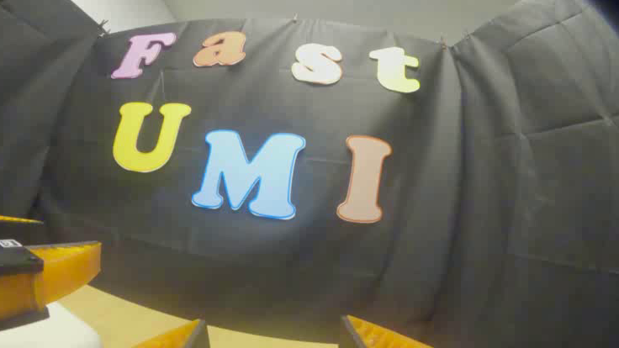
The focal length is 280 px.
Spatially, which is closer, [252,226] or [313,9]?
[252,226]

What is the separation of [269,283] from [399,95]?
2.820 feet

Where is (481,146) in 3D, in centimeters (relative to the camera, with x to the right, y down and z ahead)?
(59.4, -12.2, 78.2)

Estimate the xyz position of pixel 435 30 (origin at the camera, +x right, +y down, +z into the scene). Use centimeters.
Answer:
(117.9, -149.5, 190.8)

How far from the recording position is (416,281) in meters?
0.75

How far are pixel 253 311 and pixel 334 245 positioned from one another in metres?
0.35

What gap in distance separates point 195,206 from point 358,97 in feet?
2.28

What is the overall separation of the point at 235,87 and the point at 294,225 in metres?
0.59

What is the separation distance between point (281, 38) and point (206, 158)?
649 mm

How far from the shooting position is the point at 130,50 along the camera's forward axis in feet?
3.11

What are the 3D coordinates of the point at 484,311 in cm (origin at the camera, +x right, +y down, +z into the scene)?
(51.5, 41.0, 54.1)

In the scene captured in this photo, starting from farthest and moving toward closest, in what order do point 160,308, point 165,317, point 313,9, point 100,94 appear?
point 313,9, point 100,94, point 160,308, point 165,317

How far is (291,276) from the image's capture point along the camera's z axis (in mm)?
748

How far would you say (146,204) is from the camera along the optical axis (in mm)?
785

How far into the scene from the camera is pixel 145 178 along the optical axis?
2.652 ft

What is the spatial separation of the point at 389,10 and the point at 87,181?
2.53m

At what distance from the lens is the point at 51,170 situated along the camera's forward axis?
2.534 feet

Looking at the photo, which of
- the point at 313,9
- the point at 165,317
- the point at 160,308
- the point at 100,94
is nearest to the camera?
the point at 165,317

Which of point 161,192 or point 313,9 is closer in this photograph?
point 161,192

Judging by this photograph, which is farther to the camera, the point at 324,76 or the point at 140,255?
the point at 324,76

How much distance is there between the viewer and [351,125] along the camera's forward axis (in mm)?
878

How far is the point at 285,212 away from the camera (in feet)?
2.61

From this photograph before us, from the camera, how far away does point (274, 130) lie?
2.839 feet
